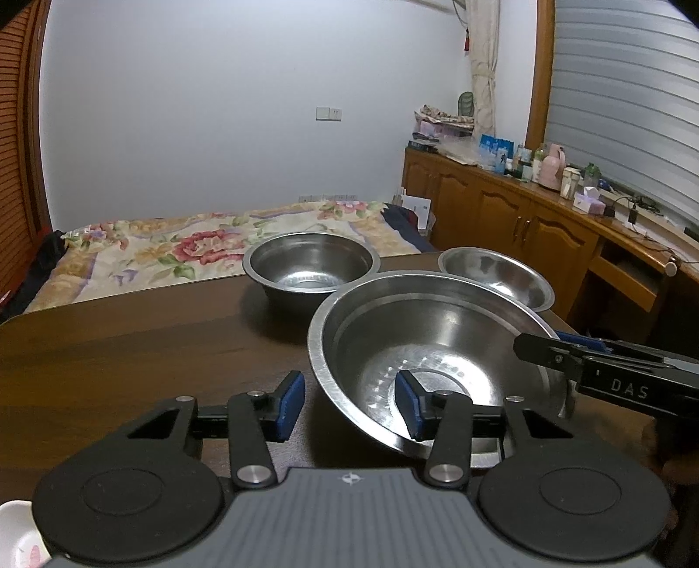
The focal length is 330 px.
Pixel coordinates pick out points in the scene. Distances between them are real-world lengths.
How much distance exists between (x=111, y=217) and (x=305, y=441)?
6.994ft

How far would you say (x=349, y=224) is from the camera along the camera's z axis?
1.226m

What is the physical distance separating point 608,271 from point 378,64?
1.788 meters

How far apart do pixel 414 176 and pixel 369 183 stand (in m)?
0.313

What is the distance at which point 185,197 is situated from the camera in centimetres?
172.3

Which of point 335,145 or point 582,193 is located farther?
point 335,145

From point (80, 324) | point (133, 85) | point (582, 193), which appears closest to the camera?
point (80, 324)

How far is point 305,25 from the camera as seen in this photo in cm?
139.4

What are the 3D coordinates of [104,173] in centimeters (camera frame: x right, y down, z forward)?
(-150.4, -78.2, 141.3)

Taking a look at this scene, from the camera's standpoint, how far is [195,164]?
1644mm

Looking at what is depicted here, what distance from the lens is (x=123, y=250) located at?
2.984 ft

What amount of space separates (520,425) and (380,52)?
2.267 metres

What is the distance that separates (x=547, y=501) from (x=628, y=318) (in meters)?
1.575

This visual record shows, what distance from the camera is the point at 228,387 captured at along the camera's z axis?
216mm

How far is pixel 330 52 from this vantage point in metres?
1.544

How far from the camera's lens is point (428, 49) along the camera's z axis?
1.689m

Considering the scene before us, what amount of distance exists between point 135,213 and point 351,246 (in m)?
1.942

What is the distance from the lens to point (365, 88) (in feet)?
5.735

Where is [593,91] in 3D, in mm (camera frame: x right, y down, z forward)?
(1248, -1108, 1065)

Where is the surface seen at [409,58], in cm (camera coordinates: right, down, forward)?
(37.3, -163.7, 170.3)

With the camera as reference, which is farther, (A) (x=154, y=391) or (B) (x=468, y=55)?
(B) (x=468, y=55)

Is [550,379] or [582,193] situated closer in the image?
[550,379]

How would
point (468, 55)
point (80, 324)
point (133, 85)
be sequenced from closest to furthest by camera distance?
1. point (80, 324)
2. point (133, 85)
3. point (468, 55)
